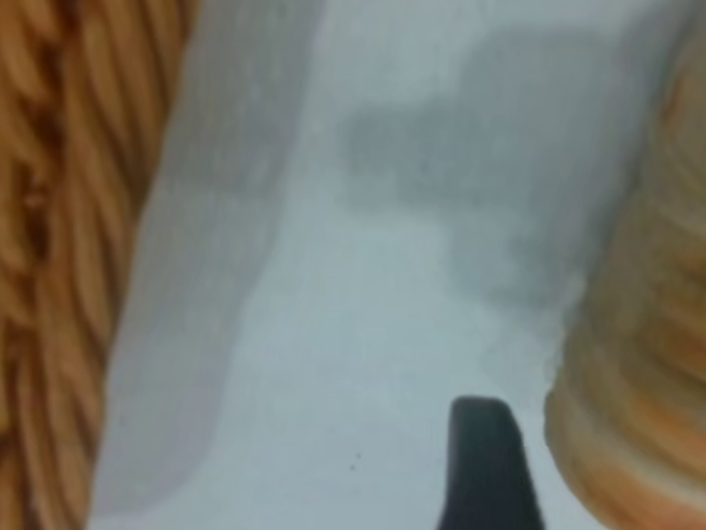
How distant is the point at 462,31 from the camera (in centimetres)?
17.2

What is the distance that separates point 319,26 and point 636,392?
0.088 m

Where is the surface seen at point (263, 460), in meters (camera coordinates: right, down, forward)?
(-0.022, 0.048, 0.226)

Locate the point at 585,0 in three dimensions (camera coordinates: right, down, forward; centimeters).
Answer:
(4.2, -4.8, 16.7)

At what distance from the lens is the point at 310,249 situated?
197mm

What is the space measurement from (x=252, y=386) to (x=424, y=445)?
0.139ft

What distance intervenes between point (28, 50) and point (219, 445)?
0.152 meters

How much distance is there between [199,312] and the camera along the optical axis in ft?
0.683

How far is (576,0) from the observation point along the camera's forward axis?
16.7cm

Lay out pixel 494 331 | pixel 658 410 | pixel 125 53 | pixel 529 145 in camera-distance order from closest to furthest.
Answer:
pixel 125 53, pixel 658 410, pixel 529 145, pixel 494 331

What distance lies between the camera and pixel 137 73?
0.088 meters

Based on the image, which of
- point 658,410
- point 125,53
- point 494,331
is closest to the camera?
point 125,53

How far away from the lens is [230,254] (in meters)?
0.200

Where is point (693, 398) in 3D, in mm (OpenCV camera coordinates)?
(56, 22, 156)

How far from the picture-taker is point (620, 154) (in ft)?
0.590

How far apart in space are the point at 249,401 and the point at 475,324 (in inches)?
2.25

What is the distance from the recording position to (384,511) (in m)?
0.229

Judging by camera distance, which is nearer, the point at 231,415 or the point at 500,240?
the point at 500,240

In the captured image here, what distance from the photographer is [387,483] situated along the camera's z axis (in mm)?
225

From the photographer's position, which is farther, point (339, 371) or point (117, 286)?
point (339, 371)

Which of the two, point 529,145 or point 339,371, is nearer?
point 529,145

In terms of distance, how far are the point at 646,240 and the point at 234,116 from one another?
82 mm

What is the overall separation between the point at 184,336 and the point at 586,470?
0.092 meters
